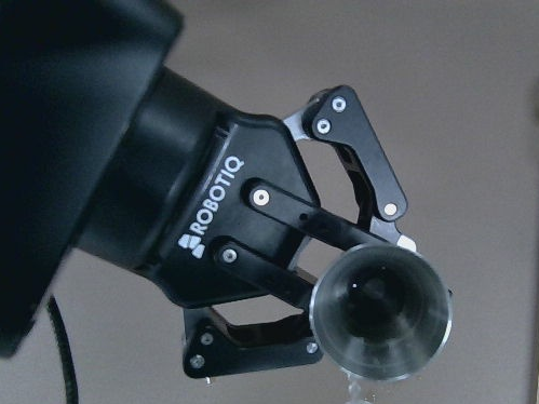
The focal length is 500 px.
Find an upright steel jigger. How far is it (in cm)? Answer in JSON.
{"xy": [380, 311], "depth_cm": 20.7}
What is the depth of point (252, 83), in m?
0.427
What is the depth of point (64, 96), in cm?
10.2
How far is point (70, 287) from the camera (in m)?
0.444
